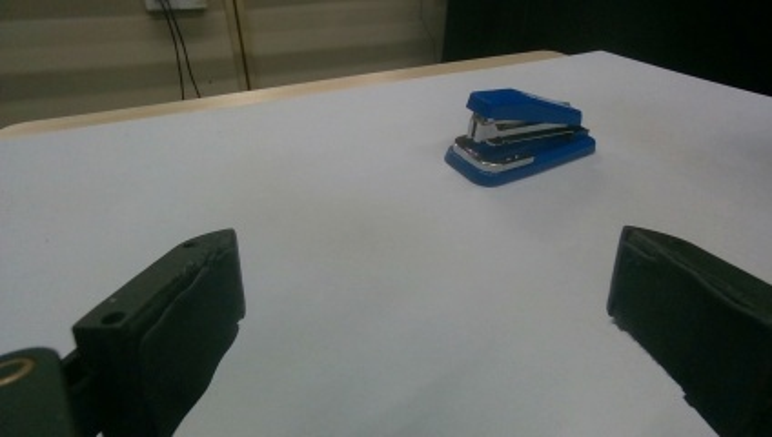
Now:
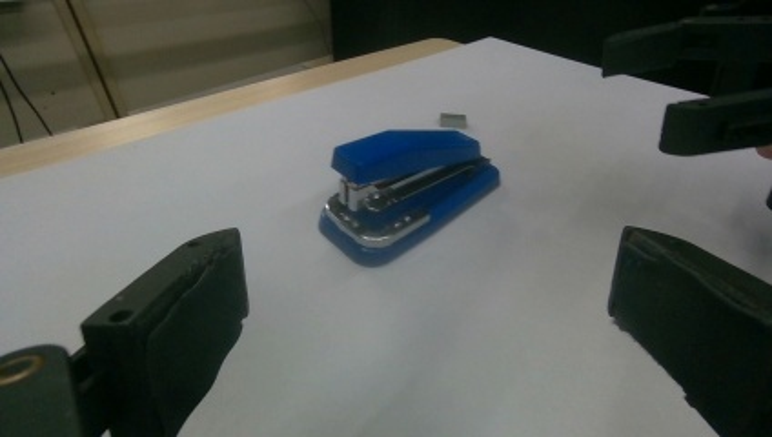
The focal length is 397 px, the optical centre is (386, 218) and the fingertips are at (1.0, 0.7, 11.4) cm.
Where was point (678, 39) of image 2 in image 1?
out of view
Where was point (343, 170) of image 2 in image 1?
[475, 108]
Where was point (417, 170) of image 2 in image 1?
[531, 121]
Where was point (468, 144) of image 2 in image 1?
[573, 112]
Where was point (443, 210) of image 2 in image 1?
[545, 158]
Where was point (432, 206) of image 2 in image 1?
[537, 152]
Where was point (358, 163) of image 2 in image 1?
[488, 102]
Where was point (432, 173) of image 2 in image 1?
[540, 130]
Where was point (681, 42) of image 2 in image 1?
out of view
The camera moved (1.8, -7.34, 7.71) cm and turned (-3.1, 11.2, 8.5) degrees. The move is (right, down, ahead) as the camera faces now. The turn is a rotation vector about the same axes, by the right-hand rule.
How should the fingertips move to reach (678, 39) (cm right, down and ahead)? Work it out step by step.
Same point in image 1: out of view, so can't triangulate
Depth by eye ≈ 20.7 cm
Right of the camera ≈ 15.4 cm
Down from the camera ≈ -9.5 cm
From the fingertips = (right, down, depth) - fingertips = (15.4, -9.5, 20.7) - (1.0, 0.7, 11.4) = (14.4, -10.2, 9.3) cm
Between the fingers? no
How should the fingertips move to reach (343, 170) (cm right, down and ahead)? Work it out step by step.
Same point in image 1: (475, 108)
Lens distortion: small
Corrected for the turn = (475, 108) rotated by (3.1, -11.2, -8.5) degrees = (378, 81)
Disparity in y = 81 - 170 = -89 px
Pixels from centre = 81 - 218 = -137 px
Depth = (focal length × move down - pixels from centre × move ahead) / disparity = (397 × (-7.34) - (-137) × 7.71) / (-89) = (-2913.98 - (-1056.27)) / (-89) = -1857.71 / (-89) = 20.9 cm
Right of the camera = (x - centre x) × depth / focal length = (343 - 386) × 20.9 / 397 = -2.3 cm
Down from the camera = (y - centre y) × depth / focal length = (170 - 218) × 20.9 / 397 = -2.5 cm
From the fingertips = (right, down, depth) - fingertips = (-2.3, -2.5, 20.9) - (1.0, 0.7, 11.4) = (-3.3, -3.2, 9.5) cm
Between the fingers? no
